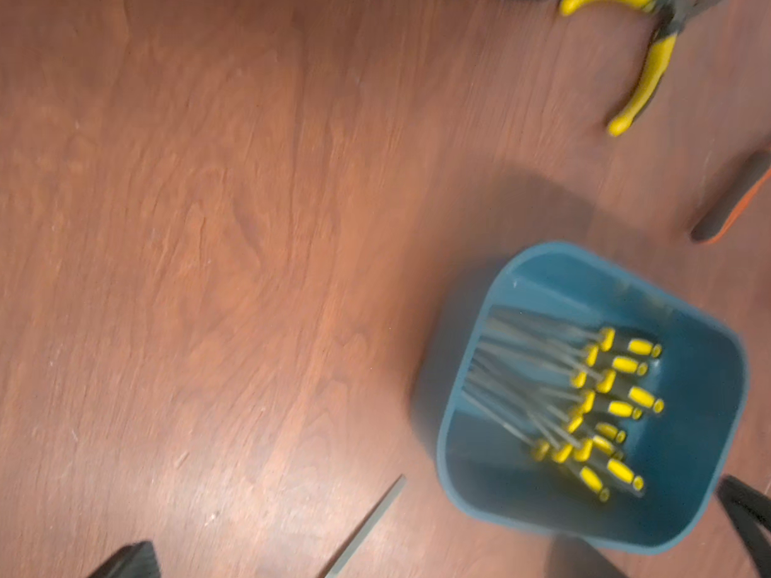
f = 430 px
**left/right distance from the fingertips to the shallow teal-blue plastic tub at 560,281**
15.4 centimetres right.

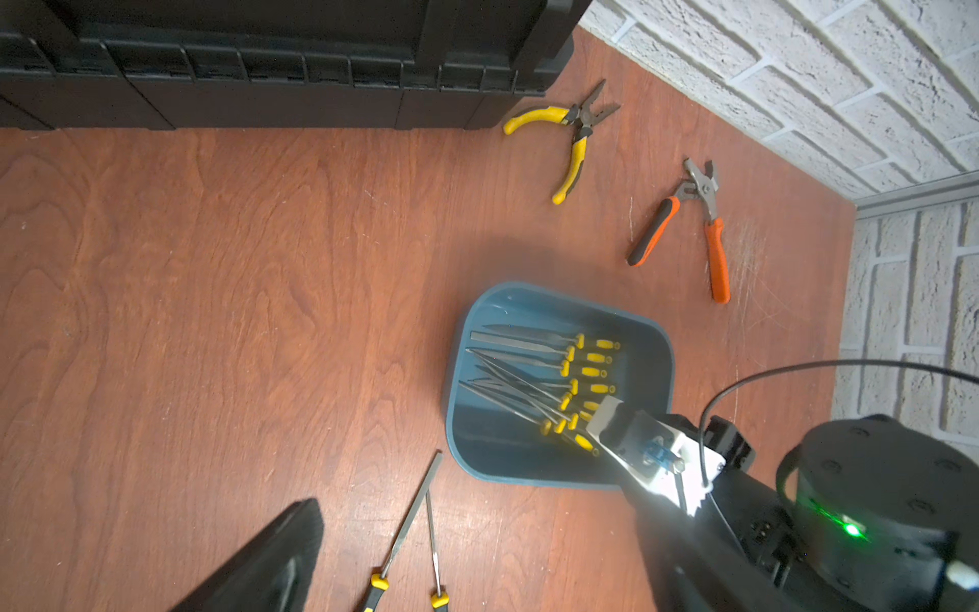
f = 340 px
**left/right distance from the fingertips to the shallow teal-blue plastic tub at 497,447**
1.6 centimetres right.

